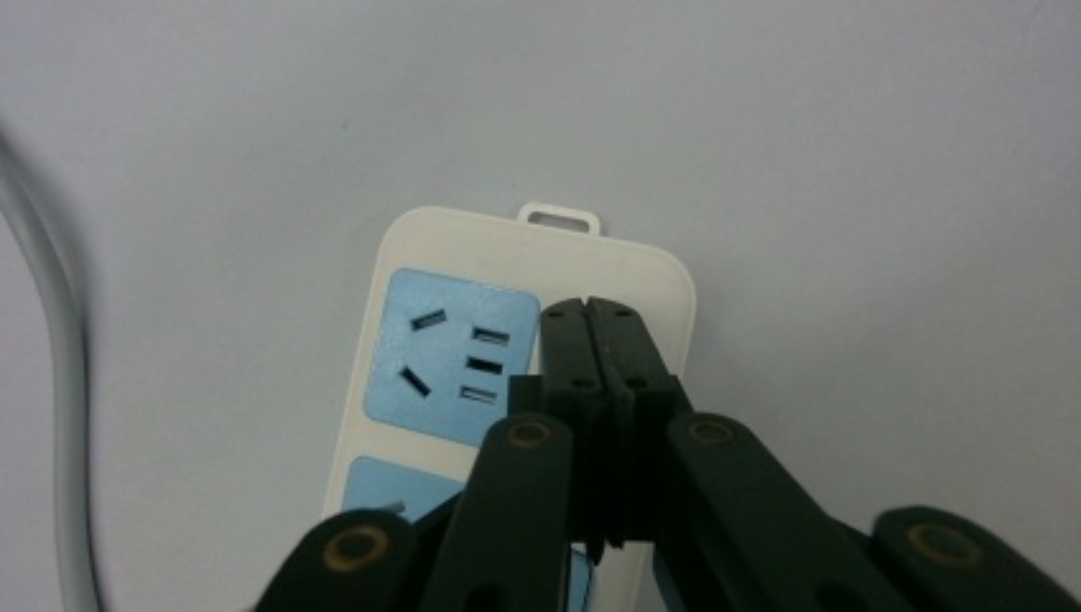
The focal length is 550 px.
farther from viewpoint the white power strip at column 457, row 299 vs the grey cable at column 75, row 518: The grey cable
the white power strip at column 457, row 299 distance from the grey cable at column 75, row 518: 14.2 cm
